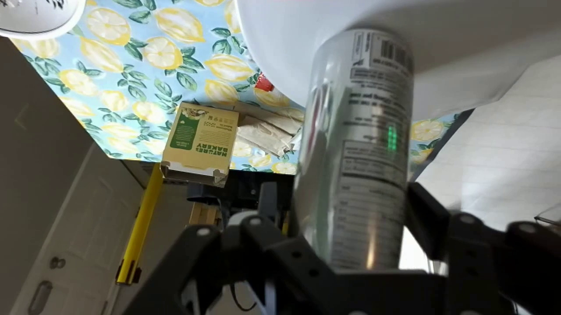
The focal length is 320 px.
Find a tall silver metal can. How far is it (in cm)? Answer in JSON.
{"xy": [356, 131], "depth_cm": 14.0}
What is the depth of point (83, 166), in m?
2.018
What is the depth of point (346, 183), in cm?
13.3
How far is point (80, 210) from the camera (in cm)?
206.2
